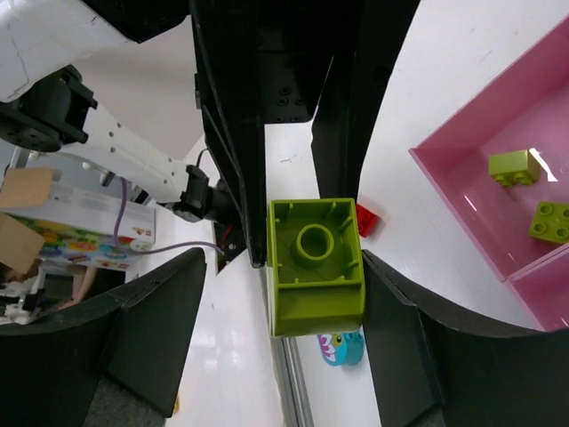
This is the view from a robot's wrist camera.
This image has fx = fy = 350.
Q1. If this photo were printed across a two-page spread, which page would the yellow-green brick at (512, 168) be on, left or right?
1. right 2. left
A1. 1.

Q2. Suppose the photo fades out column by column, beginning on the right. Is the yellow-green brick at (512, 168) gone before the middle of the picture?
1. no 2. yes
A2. 2.

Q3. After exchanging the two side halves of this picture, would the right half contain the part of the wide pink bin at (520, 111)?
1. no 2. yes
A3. 1.

